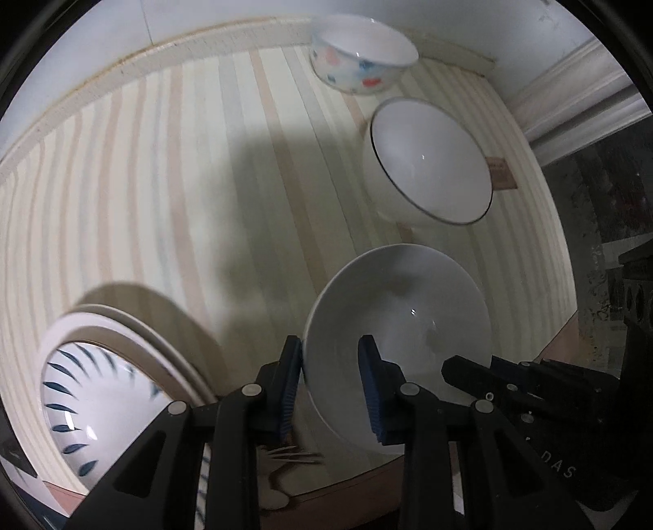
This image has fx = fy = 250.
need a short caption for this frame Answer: Gripper over bowls and plates on a table
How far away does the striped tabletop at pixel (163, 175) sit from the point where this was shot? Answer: 170 millimetres
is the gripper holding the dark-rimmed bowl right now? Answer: No, it isn't
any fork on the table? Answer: Yes, part of a fork is visible behind the gripper.
